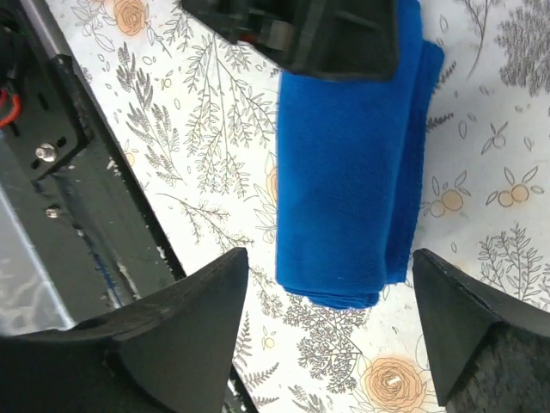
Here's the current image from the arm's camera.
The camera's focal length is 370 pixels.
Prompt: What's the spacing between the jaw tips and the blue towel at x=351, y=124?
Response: approximately 2.5 in

